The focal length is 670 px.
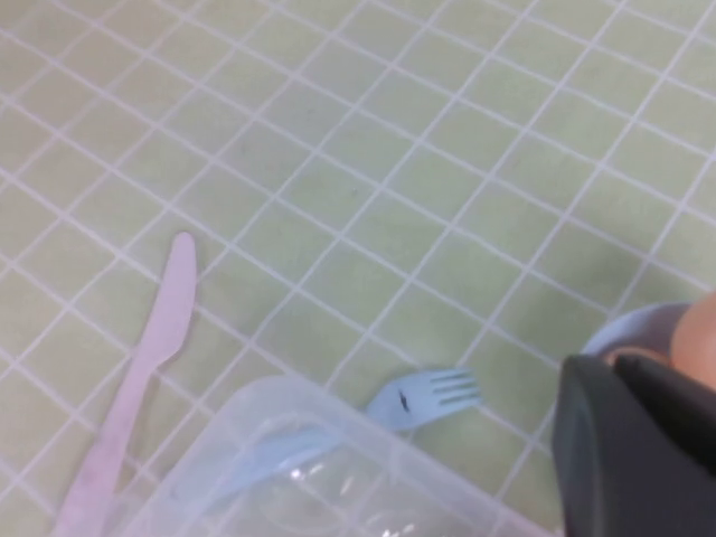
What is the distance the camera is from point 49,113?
0.433 metres

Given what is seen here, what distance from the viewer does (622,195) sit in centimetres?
36.3

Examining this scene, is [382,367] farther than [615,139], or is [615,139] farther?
[615,139]

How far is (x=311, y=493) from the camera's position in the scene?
313 mm

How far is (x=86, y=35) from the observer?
46.1cm

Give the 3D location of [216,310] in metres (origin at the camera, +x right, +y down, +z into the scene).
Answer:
(-0.070, 0.018, 0.355)

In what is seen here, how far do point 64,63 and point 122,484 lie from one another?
0.941 ft

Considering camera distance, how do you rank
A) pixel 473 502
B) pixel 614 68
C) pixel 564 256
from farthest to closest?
pixel 614 68 → pixel 564 256 → pixel 473 502

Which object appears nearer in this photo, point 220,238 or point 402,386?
point 402,386

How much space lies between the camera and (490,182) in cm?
37.5

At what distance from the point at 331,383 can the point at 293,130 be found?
0.525ft

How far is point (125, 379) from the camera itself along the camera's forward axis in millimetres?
342

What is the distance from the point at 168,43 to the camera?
17.70 inches

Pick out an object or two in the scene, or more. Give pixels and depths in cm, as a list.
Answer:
- pale blue fork [422, 396]: 32.0 cm

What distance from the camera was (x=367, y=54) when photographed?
0.425 meters

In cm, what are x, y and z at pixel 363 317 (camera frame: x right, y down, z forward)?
(0.7, 2.1, 34.5)

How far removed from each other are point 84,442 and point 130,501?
0.039 m

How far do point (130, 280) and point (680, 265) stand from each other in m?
0.286
